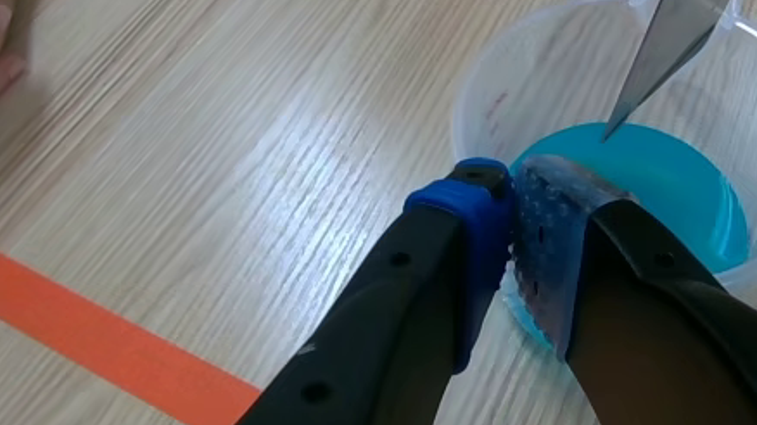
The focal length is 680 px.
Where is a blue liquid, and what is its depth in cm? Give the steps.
Pixel: (678, 185)
Endpoints: (557, 133), (746, 232)
Span in the image = √((746 - 557)² + (232 - 133)²) = 213 px
True span ≈ 6.8 cm
Distance = focal length · true span / span in the image = 680 · 6.8 / 213 = 21.7 cm
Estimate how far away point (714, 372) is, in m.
0.07
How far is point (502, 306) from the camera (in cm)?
23.5
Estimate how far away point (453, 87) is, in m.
0.29
